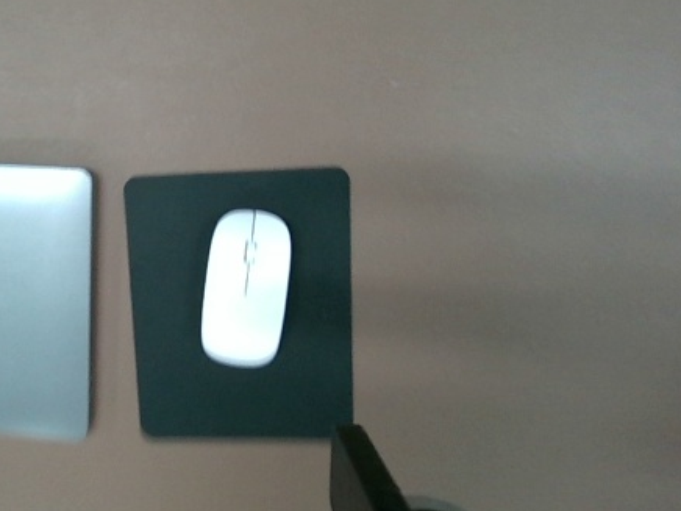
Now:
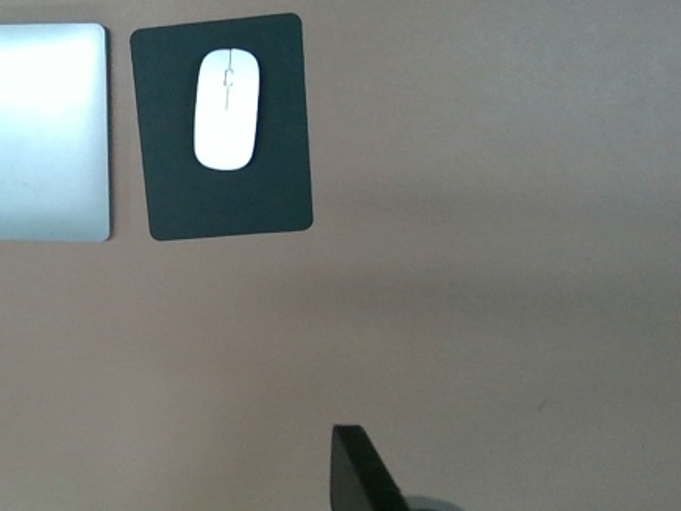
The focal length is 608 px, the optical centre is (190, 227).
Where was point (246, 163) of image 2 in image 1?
[268, 358]
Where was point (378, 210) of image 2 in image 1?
[441, 421]
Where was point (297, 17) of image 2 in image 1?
[344, 173]
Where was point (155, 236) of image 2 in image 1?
[147, 433]
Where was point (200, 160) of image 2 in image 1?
[209, 350]
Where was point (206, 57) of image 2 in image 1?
[223, 219]
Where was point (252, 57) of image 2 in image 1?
[282, 223]
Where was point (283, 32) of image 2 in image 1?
[324, 191]
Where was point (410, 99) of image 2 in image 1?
[489, 284]
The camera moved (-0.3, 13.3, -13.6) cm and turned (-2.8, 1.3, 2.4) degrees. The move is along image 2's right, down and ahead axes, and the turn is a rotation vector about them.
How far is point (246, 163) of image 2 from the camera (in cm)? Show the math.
Same point in image 1: (268, 358)
Lens distortion: small
Corrected for the turn = (268, 358) rotated by (2.8, -1.3, -2.4) degrees = (258, 324)
Shift in y = 324 − 163 = 161 px
Pixels from centre = 324 − 227 = 97 px
Depth = (focal length × move down − pixels from centre × move ahead) / shift = (608 × 13.3 − 97 × (-13.6)) / 161 = (8086.4 − (-1319.2)) / 161 = 9405.6 / 161 = 58.4 cm
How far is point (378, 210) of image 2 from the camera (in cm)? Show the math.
Same point in image 1: (441, 421)
Lens distortion: small
Corrected for the turn = (441, 421) rotated by (2.8, -1.3, -2.4) degrees = (429, 377)
Shift in y = 377 − 210 = 167 px
Pixels from centre = 377 − 227 = 150 px
Depth = (focal length × move down − pixels from centre × move ahead) / shift = (608 × 13.3 − 150 × (-13.6)) / 167 = (8086.4 − (-2040)) / 167 = 10126.4 / 167 = 60.6 cm
